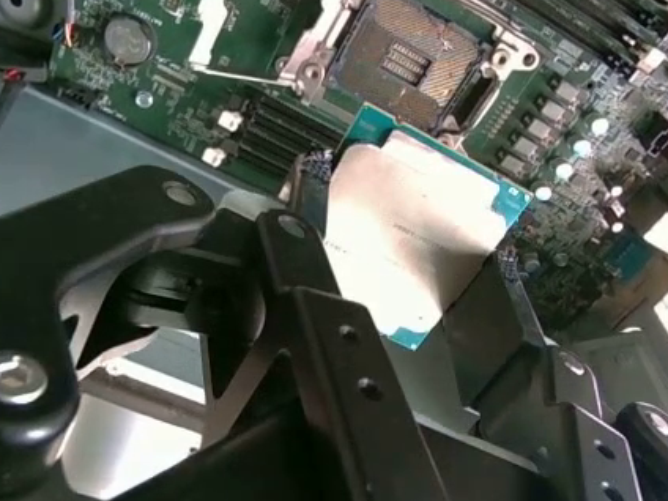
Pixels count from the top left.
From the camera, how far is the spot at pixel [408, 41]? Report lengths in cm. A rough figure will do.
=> ~27 cm
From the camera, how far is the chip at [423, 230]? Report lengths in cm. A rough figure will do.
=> ~15 cm
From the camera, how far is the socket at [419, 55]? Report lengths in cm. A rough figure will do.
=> ~28 cm
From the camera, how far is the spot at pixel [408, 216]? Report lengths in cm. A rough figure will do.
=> ~15 cm
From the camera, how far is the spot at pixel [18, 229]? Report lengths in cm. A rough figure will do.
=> ~8 cm
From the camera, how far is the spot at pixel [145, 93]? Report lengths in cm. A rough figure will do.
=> ~30 cm
